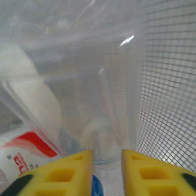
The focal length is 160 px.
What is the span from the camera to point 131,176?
0.065 m

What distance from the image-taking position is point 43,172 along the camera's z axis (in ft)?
0.224

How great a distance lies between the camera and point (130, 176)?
6.6 cm

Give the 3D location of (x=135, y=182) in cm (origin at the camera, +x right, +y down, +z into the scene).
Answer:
(1.4, 3.2, 6.0)

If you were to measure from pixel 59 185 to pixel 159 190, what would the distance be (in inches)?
1.44

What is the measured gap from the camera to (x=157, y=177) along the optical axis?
0.070 metres

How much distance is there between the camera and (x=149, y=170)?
6.9 centimetres

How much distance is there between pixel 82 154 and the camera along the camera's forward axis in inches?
3.28

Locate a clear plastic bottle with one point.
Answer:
(98, 136)

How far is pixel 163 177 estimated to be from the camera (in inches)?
2.64

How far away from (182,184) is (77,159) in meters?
0.048

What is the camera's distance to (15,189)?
0.184 ft

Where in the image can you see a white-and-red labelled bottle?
[20,151]

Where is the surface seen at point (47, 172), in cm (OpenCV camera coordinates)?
(-2.2, 3.2, 6.9)
